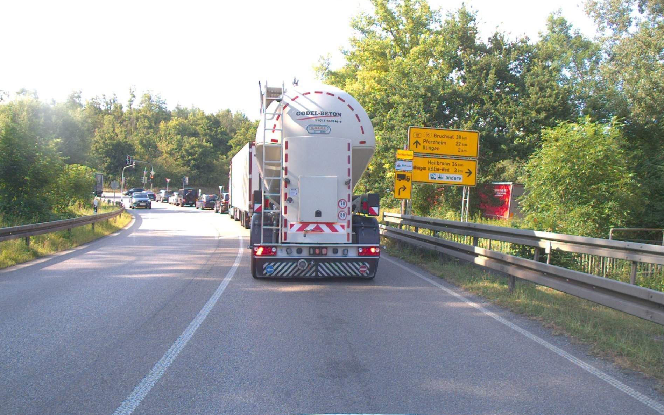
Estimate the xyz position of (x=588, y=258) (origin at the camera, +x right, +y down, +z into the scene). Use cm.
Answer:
(582, 110, 1279)

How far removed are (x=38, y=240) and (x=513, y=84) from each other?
23765mm

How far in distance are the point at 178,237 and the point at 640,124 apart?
27908mm

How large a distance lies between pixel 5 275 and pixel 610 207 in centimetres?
1801

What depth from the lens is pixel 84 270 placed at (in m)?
12.0

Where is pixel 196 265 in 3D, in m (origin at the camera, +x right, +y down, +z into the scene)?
(-3.11, 1.27, 13.05)

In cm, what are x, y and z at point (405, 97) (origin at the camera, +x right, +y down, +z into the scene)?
(369, -528, 2823)

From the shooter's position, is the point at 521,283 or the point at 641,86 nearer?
the point at 521,283

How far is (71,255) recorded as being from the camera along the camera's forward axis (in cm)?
1508

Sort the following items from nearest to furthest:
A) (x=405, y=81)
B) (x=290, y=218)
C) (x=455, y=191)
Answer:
(x=290, y=218), (x=455, y=191), (x=405, y=81)

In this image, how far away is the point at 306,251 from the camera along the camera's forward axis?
1068 cm

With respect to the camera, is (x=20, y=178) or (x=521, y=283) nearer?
(x=521, y=283)

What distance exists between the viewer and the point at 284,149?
10918mm

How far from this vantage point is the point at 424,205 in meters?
35.4

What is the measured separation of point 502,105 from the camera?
28.4m

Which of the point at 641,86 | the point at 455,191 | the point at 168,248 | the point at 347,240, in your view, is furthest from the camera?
the point at 641,86

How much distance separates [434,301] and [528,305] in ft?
4.62

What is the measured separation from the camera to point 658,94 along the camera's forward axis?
3223 cm

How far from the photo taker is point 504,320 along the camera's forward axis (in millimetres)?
7666

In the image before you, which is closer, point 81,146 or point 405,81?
point 405,81

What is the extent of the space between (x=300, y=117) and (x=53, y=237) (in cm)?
1093

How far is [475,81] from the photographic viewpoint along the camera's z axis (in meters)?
29.1

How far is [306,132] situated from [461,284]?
4.07 metres
